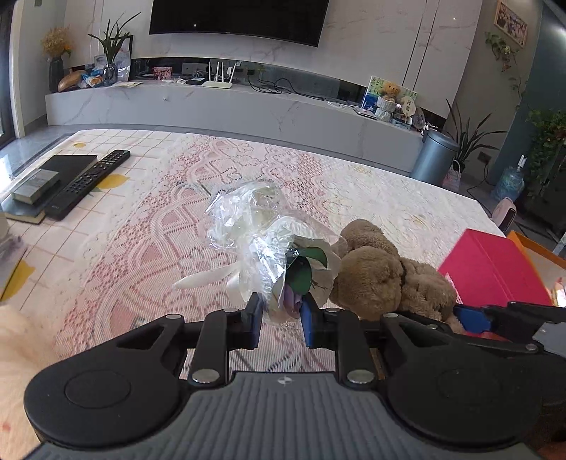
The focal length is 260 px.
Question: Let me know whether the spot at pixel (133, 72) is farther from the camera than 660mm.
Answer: Yep

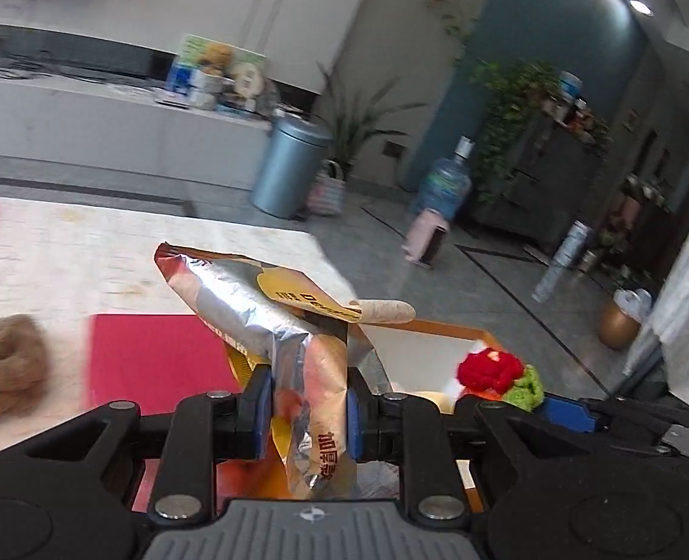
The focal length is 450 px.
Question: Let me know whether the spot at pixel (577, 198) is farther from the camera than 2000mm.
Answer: Yep

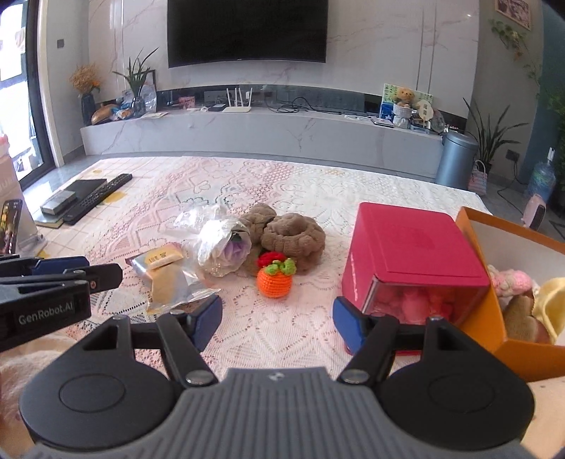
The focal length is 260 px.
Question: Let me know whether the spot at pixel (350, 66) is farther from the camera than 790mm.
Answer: Yep

